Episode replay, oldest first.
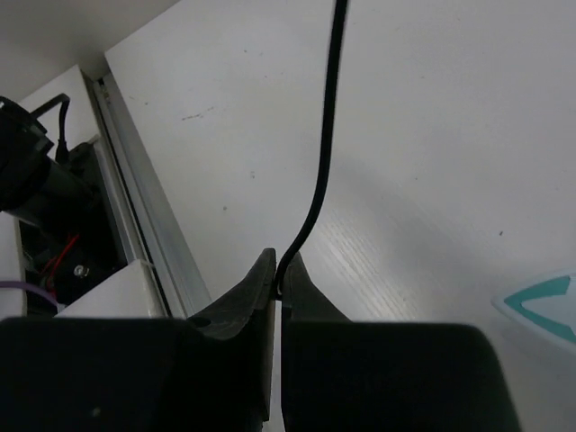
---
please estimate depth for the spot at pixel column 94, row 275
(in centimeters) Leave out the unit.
32.0

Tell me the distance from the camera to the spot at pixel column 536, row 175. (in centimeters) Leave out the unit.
24.4

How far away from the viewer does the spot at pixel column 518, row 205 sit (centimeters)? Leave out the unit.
23.9

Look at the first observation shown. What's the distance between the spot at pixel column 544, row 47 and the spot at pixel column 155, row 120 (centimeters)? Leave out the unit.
39.5

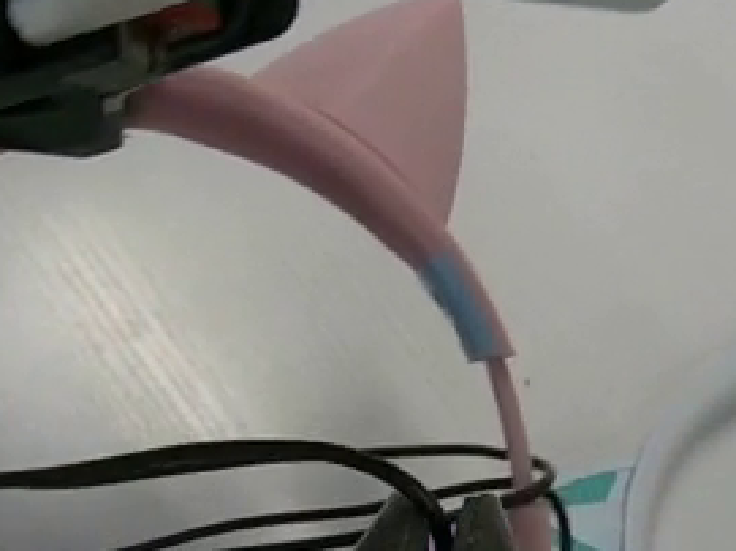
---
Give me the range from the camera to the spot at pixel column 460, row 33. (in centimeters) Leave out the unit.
23.2

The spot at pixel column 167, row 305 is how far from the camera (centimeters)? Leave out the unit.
37.9

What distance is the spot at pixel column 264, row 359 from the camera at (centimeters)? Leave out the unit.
37.4

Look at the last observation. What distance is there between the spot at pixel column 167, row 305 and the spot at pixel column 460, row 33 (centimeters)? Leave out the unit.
18.3

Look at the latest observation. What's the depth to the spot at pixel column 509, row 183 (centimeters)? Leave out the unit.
41.1

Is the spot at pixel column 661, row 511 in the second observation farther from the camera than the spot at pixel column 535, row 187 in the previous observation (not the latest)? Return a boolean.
True

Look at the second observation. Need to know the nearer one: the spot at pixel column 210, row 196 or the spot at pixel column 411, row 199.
spot at pixel column 411, row 199

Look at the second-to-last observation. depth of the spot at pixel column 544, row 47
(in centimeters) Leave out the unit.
29.4

